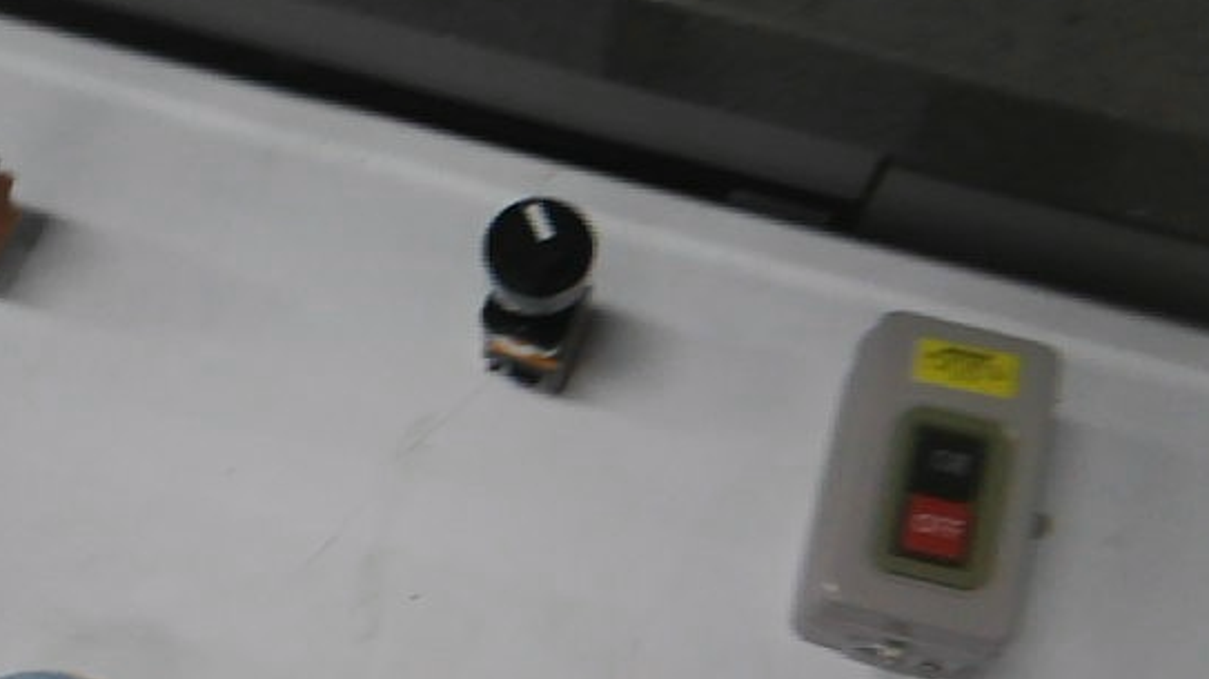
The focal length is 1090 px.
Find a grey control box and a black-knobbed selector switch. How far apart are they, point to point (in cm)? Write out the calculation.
Grey control box: pixel (929, 519), depth ≈ 32.0 cm
Black-knobbed selector switch: pixel (539, 245), depth ≈ 33.4 cm
Difference in the image plane ≈ 14.0 cm
Depth difference = 33.4 - 32.0 = 1.4 cm
Distance = √(difference in the image plane² + depth difference²) = √(14.0² + 1.4²) = 14.1 cm
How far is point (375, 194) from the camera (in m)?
0.415
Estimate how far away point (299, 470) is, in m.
0.377
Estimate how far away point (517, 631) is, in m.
0.360
